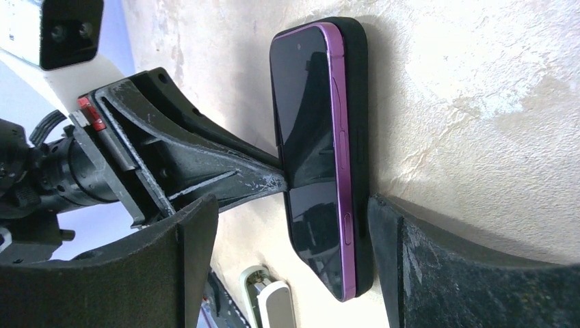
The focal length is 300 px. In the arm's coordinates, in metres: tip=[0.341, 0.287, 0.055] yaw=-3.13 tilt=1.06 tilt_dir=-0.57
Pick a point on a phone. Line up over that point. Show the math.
Phone: at (311, 143)
Spot straight below the gripper: (319, 190)
Gap right in the picture ≈ -0.009 m
Gap up in the picture ≈ 0.023 m
Picture right, in the arm's axes = (cos(yaw), sin(yaw)) = (cos(-3.13), sin(-3.13)) = (-1.000, -0.012)
Picture up, in the arm's axes = (-sin(yaw), cos(yaw)) = (0.012, -1.000)
Move = gap right × picture right + gap up × picture up = -0.009 × (-1.000, -0.012) + 0.023 × (0.012, -1.000) = (0.009, -0.023) m
New position = tip + move = (0.341, 0.287) + (0.009, -0.023) = (0.350, 0.264) m
Distance to move = √(0.009² + (-0.023)²) = 0.025 m
Lined up already (within 0.02 m)? 0.025 ≥ 0.02, so no
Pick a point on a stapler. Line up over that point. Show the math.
Stapler: at (269, 301)
Spot straight below the gripper: (319, 190)
Gap right in the picture ≈ -0.061 m
Gap up in the picture ≈ -0.132 m
Picture right, in the arm's axes = (cos(yaw), sin(yaw)) = (cos(-3.13), sin(-3.13)) = (-1.000, -0.012)
Picture up, in the arm's axes = (-sin(yaw), cos(yaw)) = (0.012, -1.000)
Move = gap right × picture right + gap up × picture up = -0.061 × (-1.000, -0.012) + (-0.132) × (0.012, -1.000) = (0.059, 0.133) m
New position = tip + move = (0.341, 0.287) + (0.059, 0.133) = (0.400, 0.420) m
Distance to move = √(0.059² + 0.133²) = 0.145 m
Lined up already (within 0.02 m)? 0.145 ≥ 0.02, so no
